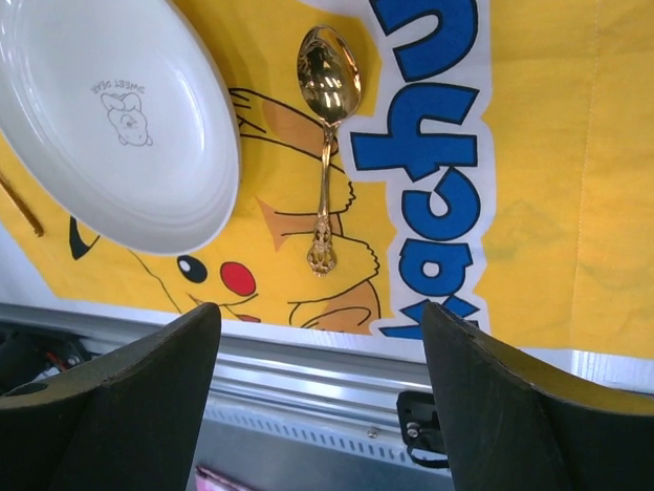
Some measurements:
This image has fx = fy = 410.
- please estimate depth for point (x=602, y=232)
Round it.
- Roughly 8 inches.
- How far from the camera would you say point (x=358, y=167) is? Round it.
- 9 inches, roughly.
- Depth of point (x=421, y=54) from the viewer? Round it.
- Estimated at 8 inches.
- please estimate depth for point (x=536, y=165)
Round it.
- Approximately 8 inches.
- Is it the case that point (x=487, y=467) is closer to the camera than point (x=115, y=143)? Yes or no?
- yes
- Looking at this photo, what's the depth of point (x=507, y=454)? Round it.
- 3 inches or so.
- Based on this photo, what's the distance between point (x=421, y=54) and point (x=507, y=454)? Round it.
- About 7 inches, straight-line.
